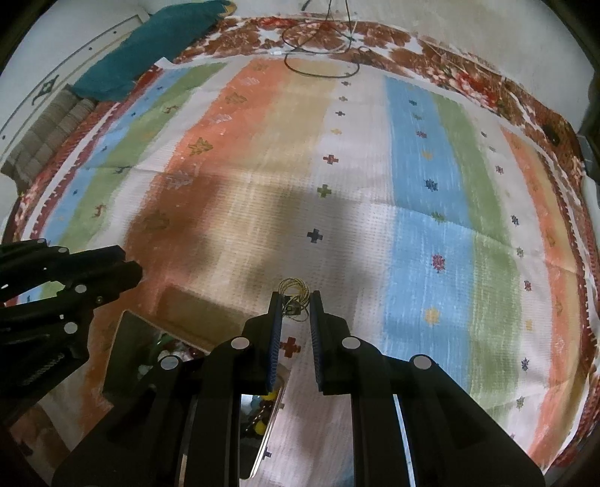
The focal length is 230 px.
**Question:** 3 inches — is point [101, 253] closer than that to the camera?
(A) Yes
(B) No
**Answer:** (B) No

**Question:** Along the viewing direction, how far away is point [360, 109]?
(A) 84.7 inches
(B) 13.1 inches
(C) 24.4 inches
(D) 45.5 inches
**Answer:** (B) 13.1 inches

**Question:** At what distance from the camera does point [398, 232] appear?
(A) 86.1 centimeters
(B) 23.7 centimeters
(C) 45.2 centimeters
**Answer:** (B) 23.7 centimeters

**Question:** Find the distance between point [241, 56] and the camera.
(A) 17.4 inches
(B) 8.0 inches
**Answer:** (A) 17.4 inches

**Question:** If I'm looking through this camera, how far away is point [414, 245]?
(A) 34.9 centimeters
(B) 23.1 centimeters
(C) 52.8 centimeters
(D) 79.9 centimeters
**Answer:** (B) 23.1 centimeters

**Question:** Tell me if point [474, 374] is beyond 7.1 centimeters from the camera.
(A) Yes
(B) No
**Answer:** (A) Yes

